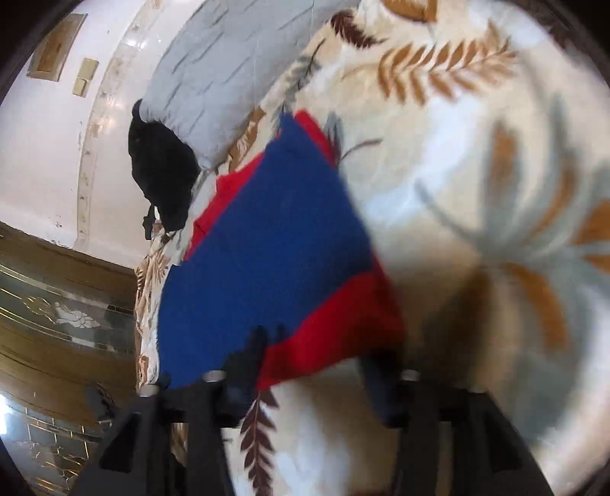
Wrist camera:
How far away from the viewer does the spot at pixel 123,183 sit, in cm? 79.4 cm
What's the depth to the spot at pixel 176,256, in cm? 50.5 cm
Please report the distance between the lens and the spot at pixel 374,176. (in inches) 5.6 in
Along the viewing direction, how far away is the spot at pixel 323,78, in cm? 20.3 cm
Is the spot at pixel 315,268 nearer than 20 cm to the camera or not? yes
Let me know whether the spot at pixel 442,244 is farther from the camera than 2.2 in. yes
